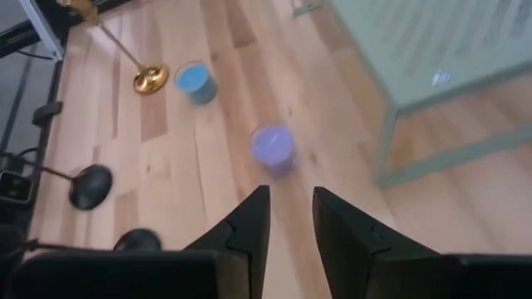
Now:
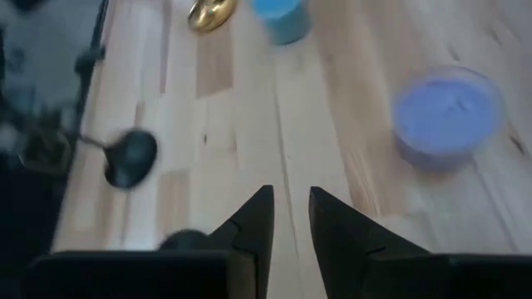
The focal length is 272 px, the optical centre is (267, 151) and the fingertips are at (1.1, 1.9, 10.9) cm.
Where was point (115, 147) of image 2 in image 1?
[79, 178]
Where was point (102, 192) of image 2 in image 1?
[66, 214]
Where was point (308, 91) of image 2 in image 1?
[215, 135]
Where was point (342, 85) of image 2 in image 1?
[235, 131]
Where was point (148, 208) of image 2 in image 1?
[107, 221]
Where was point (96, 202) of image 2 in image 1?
[61, 222]
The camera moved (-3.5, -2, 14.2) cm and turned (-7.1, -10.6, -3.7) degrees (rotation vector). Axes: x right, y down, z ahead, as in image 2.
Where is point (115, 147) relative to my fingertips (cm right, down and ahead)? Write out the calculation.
Same point in image 1: (79, 178)
Lens distortion: small, but there's too little parallax to triangulate reliably
Estimated depth ≈ 28.2 cm
Right of the camera ≈ -16.0 cm
Down from the camera ≈ -0.4 cm
From the fingertips = (right, down, depth) − fingertips = (-16.0, -0.4, 28.2) − (1.1, 1.9, 10.9) = (-17.1, -2.3, 17.3) cm
Is that point where the fingertips would close? no
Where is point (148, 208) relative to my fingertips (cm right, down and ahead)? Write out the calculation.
Same point in image 1: (107, 221)
Lens distortion: small
Corrected for the turn = (107, 221) rotated by (7.1, 10.6, 3.7) degrees = (169, 174)
Disparity in y = 174 − 208 = -34 px
Pixels from centre = 174 − 151 = 23 px
Depth = (focal length × move down − pixels from centre × move ahead) ÷ disparity = (272 × (-2) − 23 × 14.2) ÷ (-34) = (-544 − 326.6) ÷ (-34) = -870.6 ÷ (-34) = 25.6 cm
Right of the camera = (x − centre x) × depth ÷ focal length = (148 − 267) × 25.6 ÷ 272 = -11.2 cm
Down from the camera = (y − centre y) × depth ÷ focal length = (208 − 151) × 25.6 ÷ 272 = 5.4 cm
From the fingertips = (right, down, depth) − fingertips = (-11.2, 5.4, 25.6) − (1.1, 1.9, 10.9) = (-12.3, 3.5, 14.7) cm
Is that point where the fingertips would close? no
